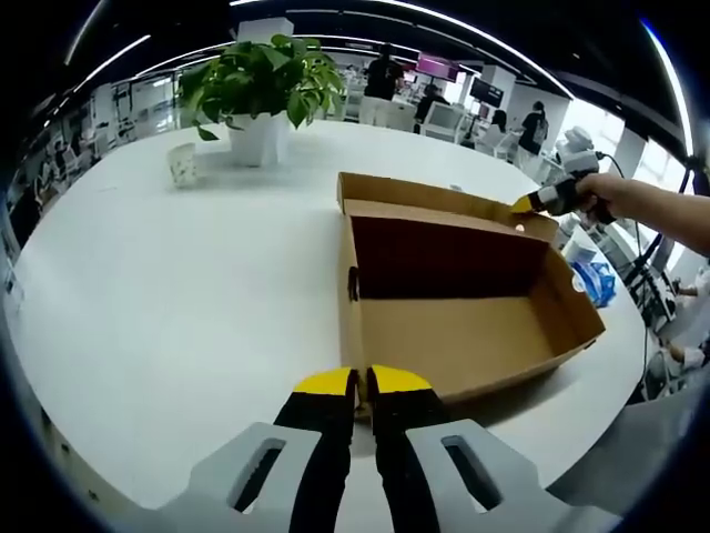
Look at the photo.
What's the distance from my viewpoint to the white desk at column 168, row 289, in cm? Close to 21.0cm.
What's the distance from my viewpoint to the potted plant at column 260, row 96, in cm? Close to 30.3cm.
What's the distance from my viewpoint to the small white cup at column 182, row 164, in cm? Close to 33.2cm.
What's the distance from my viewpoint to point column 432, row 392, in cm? Close to 8.1cm.
